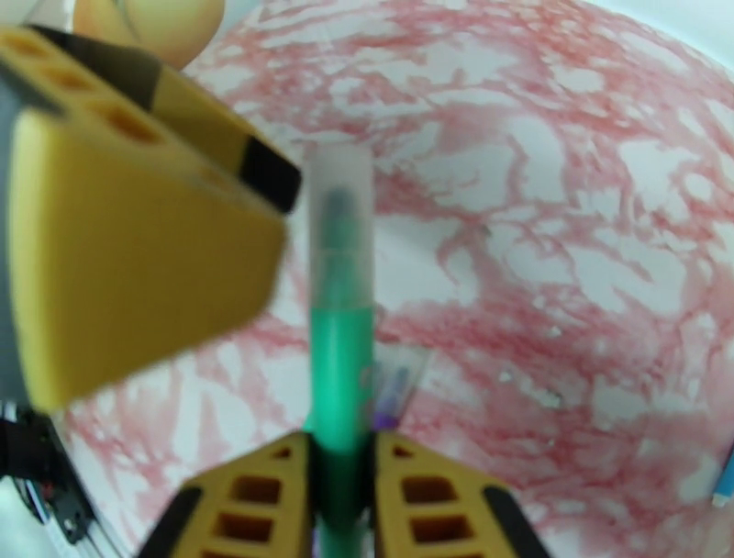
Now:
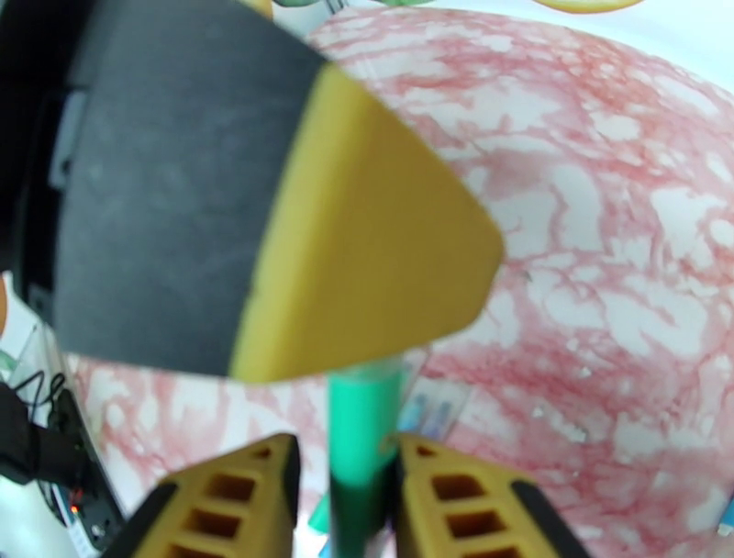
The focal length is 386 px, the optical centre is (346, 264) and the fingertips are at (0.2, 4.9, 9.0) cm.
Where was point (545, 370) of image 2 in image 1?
[510, 330]
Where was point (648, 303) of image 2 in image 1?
[620, 257]
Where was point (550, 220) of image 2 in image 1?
[508, 172]
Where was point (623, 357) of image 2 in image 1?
[596, 315]
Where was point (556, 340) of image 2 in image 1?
[521, 298]
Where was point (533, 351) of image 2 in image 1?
[495, 309]
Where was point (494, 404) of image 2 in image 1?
[455, 368]
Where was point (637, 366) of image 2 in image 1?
[612, 324]
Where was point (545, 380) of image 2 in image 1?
[511, 341]
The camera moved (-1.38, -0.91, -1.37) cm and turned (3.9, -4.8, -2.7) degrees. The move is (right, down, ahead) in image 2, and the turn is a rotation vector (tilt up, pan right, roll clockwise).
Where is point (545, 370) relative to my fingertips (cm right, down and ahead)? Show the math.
Match in image 1: (510, 330)
Lens distortion: small
With the camera's turn undone = (510, 330) rotated by (-3.9, 4.8, 2.7) degrees = (548, 370)
Shift in x = 548 - 545 = 3 px, too small to triangulate
Estimated depth ~ 19.3 cm
Right of the camera ~ 11.6 cm
Down from the camera ~ 6.1 cm
From the fingertips = (right, down, depth) - fingertips = (11.6, 6.1, 19.3) - (0.2, 4.9, 9.0) = (11.4, 1.2, 10.3) cm
Between the fingers? no
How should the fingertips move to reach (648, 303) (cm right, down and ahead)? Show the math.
Match in image 1: (620, 257)
Lens distortion: too large to triangulate
Estimated depth ~ 18.1 cm
Right of the camera ~ 19.1 cm
Down from the camera ~ 2.5 cm
From the fingertips = (right, down, depth) - fingertips = (19.1, 2.5, 18.1) - (0.2, 4.9, 9.0) = (18.9, -2.4, 9.1) cm
Between the fingers? no
